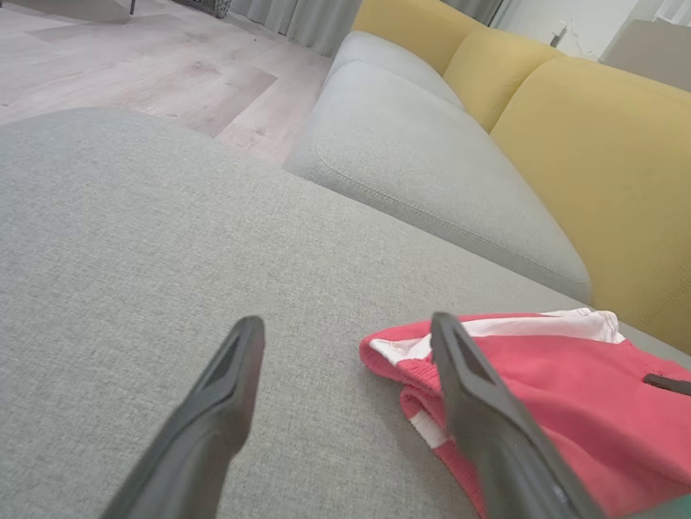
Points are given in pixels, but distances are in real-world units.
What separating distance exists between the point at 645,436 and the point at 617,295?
577 millimetres

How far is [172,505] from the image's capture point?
0.058 meters

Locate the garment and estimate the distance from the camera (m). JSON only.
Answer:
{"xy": [572, 412], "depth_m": 0.233}

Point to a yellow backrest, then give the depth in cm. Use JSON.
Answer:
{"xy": [659, 175], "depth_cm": 75.8}

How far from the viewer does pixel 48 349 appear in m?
0.187

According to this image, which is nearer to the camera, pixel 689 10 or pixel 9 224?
pixel 9 224

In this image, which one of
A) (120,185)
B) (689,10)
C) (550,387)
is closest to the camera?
(550,387)

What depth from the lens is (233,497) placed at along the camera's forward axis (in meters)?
0.169

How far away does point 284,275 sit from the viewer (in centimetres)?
29.3

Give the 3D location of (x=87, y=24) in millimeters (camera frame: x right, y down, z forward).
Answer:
(-1029, -937, 1725)

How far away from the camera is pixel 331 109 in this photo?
87.9 cm

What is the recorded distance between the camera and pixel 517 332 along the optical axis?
32.5 cm

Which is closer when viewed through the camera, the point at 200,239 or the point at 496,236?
the point at 200,239

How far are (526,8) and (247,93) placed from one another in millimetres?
1948

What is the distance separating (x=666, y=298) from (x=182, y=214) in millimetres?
730

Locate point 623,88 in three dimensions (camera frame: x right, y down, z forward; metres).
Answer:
(0.642, -0.395, 0.997)

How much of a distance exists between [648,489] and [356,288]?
21.8cm

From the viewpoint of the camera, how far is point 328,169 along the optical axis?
64.2cm

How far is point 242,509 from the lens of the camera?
16.7 cm
